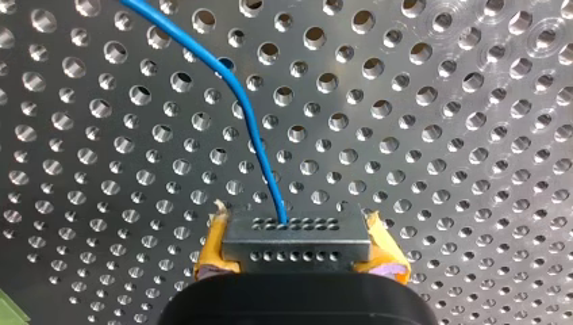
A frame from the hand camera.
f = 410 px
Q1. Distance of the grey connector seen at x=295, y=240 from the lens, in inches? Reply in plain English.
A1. Along the camera's viewing axis, the grey connector seen at x=295, y=240 is 4.4 in out.

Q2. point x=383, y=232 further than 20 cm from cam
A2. No.

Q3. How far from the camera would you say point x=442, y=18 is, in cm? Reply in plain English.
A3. The z-distance from the camera to point x=442, y=18 is 16.4 cm.

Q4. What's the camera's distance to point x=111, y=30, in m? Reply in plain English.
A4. The depth of point x=111, y=30 is 0.164 m.

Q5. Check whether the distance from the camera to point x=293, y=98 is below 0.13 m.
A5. No.

